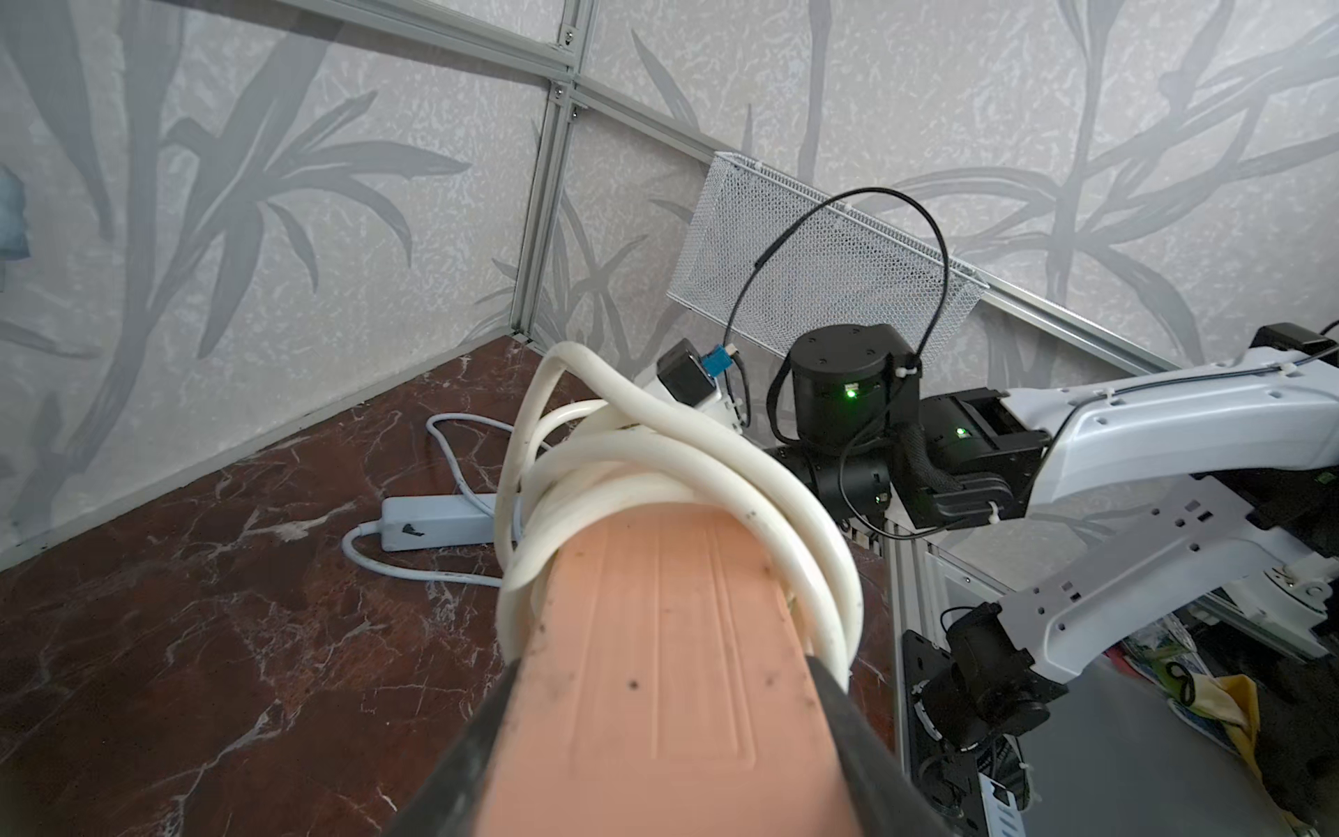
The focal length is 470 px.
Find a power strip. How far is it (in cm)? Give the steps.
Pixel: (434, 521)
Opposite edges: (433, 495), (437, 547)
Span in pixels = sqrt((437 - 433)^2 + (547 - 495)^2) = 52 px
True span ≈ 4.9 cm
Distance = focal length * true span / span in pixels = 470 * 4.9 / 52 = 44.3 cm
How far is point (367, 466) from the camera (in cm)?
51.1
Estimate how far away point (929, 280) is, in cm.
60.6
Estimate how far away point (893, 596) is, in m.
0.657
